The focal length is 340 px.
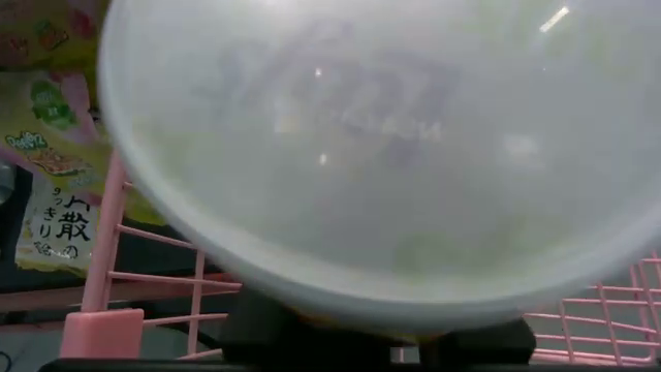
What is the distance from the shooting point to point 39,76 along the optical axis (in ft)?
0.73

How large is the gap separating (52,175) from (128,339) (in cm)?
25.4

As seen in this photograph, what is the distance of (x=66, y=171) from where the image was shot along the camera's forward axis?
30.1 centimetres

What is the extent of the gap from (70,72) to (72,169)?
4.58 inches

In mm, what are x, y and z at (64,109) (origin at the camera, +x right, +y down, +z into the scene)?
(-175, -51, 224)

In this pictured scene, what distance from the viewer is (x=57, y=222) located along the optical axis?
40.8 centimetres

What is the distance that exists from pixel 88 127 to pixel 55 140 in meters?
0.05

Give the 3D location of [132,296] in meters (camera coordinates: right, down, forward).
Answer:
(-0.239, 0.136, 0.412)

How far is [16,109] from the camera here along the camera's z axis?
0.806 ft

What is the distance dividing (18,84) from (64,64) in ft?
0.24

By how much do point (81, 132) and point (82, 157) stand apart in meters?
0.04

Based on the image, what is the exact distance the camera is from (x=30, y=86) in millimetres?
228

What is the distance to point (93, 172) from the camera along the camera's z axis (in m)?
0.28

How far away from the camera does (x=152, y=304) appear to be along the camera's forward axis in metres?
0.42

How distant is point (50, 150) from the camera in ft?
0.87

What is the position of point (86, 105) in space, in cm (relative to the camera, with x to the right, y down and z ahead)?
(-15.6, -5.2, 21.7)

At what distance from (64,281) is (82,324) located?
1.200ft

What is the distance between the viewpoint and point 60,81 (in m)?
0.22
